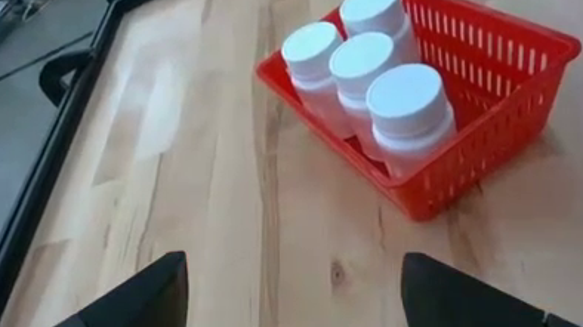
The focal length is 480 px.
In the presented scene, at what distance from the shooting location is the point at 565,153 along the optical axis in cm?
26.2

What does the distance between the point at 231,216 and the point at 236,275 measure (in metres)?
0.049

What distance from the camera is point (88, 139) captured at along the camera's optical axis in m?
0.478

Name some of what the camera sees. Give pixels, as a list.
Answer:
- red mesh basket (500, 59)

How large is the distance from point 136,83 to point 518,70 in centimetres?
38.1

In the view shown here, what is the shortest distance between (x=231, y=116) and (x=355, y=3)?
14.9cm

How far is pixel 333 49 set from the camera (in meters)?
0.286

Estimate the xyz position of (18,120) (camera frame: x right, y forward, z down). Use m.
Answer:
(-1.617, 2.716, -0.255)

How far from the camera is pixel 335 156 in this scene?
12.85 inches

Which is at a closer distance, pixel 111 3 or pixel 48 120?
pixel 111 3

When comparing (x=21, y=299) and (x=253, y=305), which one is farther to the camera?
(x=21, y=299)

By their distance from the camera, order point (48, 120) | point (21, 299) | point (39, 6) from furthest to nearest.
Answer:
point (39, 6) > point (48, 120) > point (21, 299)

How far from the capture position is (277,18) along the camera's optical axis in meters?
0.477

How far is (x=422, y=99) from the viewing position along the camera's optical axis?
224 mm

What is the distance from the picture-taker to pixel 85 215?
397 mm

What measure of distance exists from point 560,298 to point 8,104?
3.368 meters

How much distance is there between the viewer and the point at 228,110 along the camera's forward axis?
411 millimetres

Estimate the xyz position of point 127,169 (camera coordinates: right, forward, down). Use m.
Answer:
(-0.146, 0.415, 0.005)
